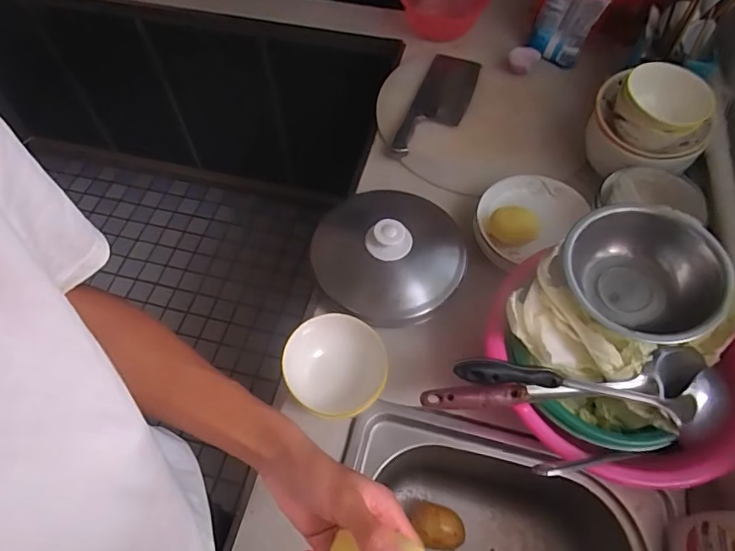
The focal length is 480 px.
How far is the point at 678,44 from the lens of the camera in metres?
0.78

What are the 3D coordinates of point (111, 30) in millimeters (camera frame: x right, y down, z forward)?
(-706, -676, 1311)

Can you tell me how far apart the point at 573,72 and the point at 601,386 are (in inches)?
27.45

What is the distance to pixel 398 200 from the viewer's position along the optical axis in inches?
30.46

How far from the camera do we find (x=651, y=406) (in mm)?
555

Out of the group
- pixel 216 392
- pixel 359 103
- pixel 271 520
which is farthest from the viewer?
pixel 359 103

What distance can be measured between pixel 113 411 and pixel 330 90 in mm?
1130

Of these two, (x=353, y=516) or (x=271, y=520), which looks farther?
(x=271, y=520)

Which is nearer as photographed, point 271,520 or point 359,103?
point 271,520

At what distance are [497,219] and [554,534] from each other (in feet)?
1.60

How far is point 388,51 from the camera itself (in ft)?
3.57

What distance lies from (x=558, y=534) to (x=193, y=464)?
55.8 centimetres

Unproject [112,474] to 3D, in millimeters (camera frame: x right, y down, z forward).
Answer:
(-187, 146, 349)

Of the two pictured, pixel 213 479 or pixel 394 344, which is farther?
pixel 394 344

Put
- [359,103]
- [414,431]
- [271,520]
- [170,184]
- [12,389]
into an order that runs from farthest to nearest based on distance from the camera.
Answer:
1. [170,184]
2. [359,103]
3. [414,431]
4. [271,520]
5. [12,389]

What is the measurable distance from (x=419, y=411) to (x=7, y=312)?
0.50 m

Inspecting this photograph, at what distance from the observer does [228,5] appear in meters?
1.12

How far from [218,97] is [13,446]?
4.519ft

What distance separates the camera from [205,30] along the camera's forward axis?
1.16 metres

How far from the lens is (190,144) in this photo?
65.92 inches

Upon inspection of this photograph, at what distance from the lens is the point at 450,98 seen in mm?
914

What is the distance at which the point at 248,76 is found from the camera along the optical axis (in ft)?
4.38

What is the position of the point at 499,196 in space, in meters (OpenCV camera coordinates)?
(0.208, -0.125, 0.770)
